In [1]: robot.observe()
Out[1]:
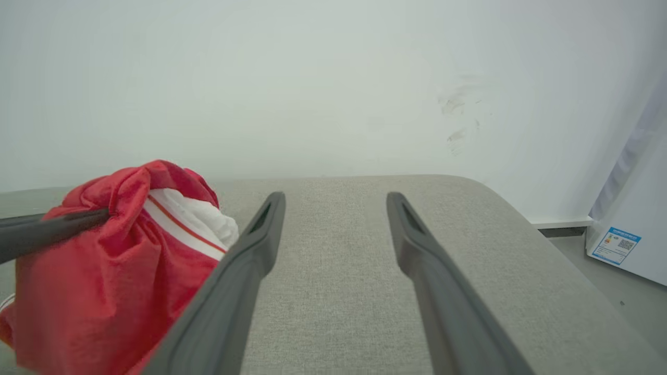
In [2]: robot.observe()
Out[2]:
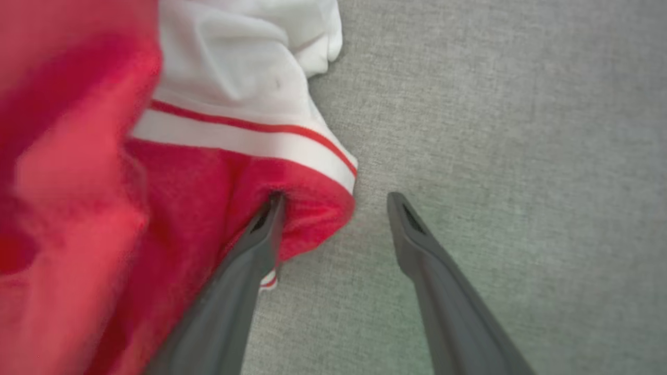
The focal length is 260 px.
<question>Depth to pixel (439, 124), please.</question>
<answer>11.5 cm</answer>
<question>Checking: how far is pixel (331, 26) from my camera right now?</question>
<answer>11.5 cm</answer>
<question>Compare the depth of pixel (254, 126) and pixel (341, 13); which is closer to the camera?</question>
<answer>pixel (254, 126)</answer>
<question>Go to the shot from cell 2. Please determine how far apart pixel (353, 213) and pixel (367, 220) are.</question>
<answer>0.7 cm</answer>
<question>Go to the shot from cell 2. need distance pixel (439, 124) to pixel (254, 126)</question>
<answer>8.1 cm</answer>
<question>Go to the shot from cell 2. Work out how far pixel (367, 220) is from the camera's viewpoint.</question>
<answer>11.3 cm</answer>
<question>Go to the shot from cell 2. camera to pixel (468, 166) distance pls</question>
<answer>11.1 cm</answer>
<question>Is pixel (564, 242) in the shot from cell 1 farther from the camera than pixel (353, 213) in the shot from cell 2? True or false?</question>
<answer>true</answer>
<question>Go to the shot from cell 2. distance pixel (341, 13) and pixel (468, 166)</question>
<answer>9.9 cm</answer>
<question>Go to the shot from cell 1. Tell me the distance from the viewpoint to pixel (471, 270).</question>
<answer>29.7 cm</answer>
